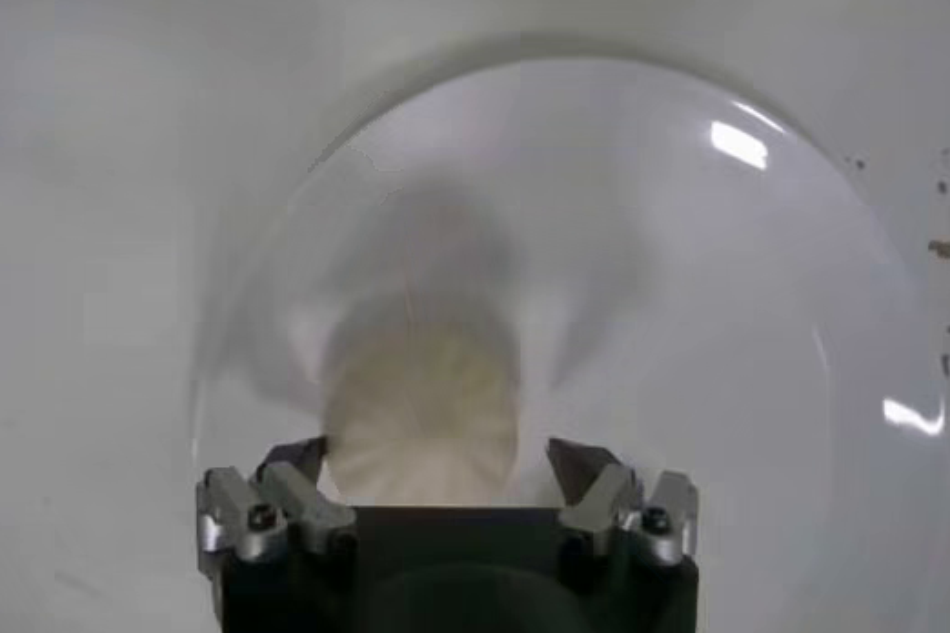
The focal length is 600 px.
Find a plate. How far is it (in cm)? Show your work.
Pixel: (576, 206)
Opposite edges: (284, 216), (947, 443)
Apparent span = sqrt((947 - 284)**2 + (443 - 216)**2) = 701 px
Actual span ~ 31.4 cm
Distance = focal length * actual span / apparent span = 600 * 31.4 / 701 = 26.9 cm
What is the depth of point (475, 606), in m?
0.125
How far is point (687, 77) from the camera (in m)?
0.239
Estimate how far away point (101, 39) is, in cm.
24.7
